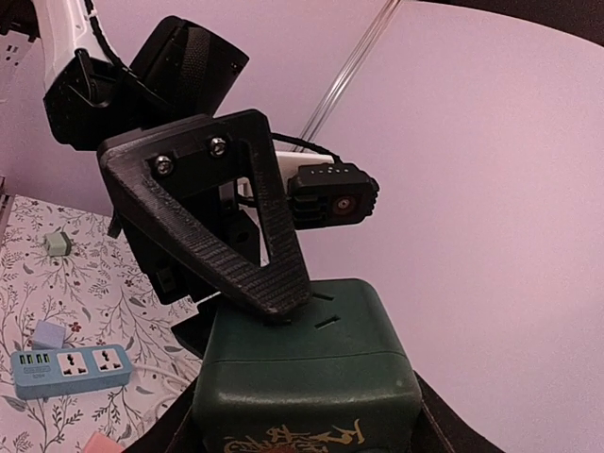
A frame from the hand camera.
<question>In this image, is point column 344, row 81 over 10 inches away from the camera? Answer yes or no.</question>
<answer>yes</answer>
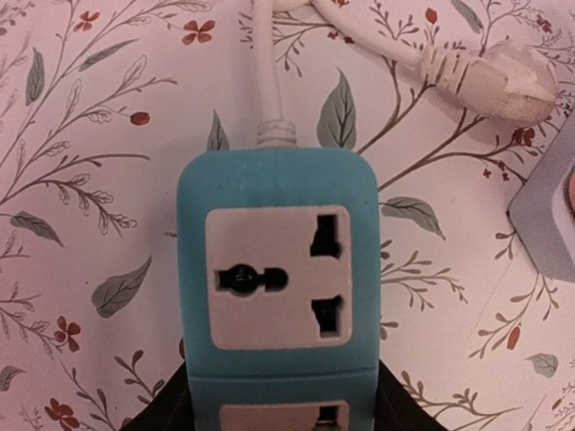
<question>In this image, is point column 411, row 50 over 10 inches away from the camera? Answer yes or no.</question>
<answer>no</answer>
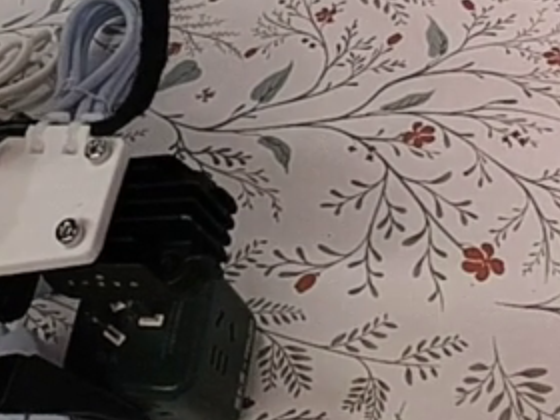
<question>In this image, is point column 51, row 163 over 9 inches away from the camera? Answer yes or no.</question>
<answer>no</answer>
